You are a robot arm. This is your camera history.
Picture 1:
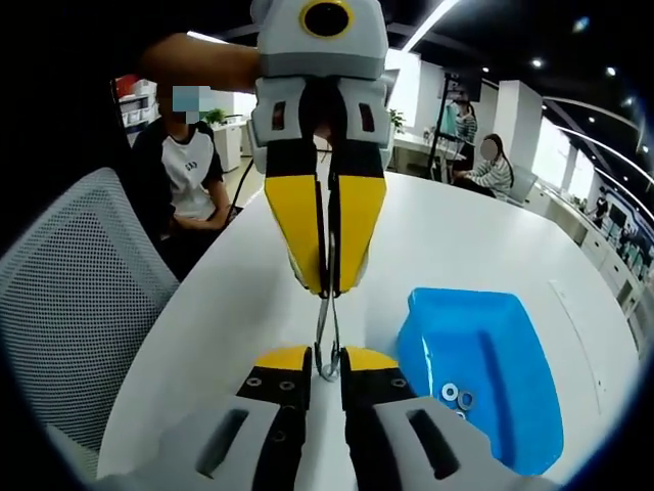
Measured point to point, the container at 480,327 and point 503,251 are 9.5 in apart.
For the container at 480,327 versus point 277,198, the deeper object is the container at 480,327.
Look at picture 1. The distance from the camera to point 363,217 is 3.3 in.
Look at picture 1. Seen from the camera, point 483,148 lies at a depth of 57.6 in.
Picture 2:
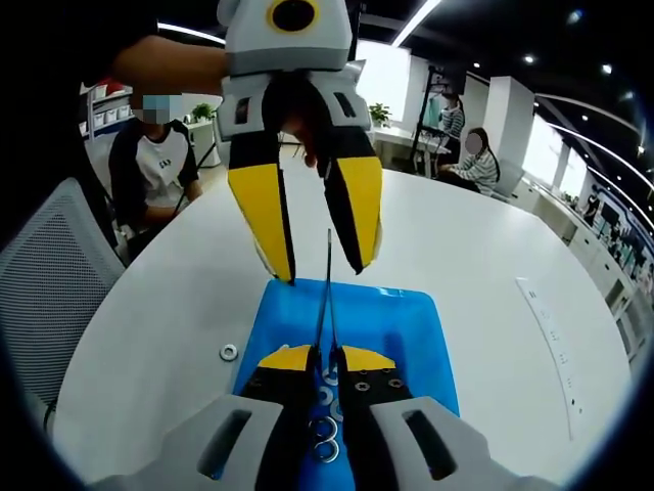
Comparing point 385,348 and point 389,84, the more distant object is point 389,84.
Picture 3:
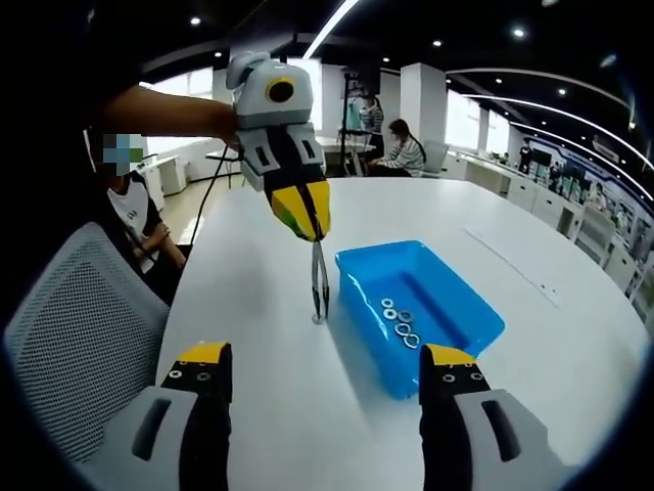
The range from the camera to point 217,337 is 7.8 in.
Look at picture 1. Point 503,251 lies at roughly 12.2 in from the camera.
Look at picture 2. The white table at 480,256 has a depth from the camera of 11.7 in.
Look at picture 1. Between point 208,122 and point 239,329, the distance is 146.5 in.
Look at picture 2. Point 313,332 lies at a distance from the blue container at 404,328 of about 3.0 in.
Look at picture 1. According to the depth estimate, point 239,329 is 6.5 in from the camera.
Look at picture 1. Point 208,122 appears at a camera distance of 103.0 in.
